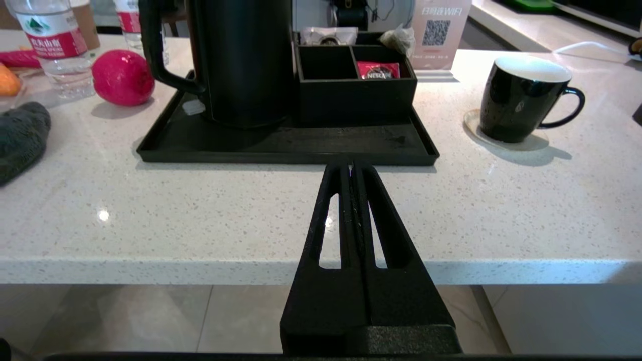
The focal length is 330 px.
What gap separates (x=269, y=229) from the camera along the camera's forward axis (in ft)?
1.055

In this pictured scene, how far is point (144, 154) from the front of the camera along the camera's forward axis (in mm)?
376

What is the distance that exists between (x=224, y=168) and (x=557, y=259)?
36.2 cm

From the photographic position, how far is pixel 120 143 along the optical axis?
415 millimetres

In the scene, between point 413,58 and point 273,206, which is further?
point 413,58

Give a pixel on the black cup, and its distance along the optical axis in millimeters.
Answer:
(521,95), 403 millimeters

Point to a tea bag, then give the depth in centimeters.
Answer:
[398, 37], 48.9 centimeters

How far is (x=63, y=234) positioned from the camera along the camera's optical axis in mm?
305

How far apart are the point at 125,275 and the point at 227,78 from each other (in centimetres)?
24.8

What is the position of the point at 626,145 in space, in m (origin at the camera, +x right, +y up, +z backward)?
(0.428, 0.055, -0.450)

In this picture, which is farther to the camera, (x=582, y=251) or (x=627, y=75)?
(x=627, y=75)

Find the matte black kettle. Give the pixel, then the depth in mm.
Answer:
(241,55), 387 mm

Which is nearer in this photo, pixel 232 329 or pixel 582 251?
pixel 582 251

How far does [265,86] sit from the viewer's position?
0.421m

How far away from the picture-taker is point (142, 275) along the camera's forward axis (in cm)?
30.3

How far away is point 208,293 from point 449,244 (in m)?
1.058

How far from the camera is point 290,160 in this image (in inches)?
15.54

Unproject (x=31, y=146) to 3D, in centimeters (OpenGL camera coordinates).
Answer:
(-32.7, 4.4, -36.5)

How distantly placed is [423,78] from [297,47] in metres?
0.240

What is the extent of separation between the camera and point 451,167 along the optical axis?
402 mm
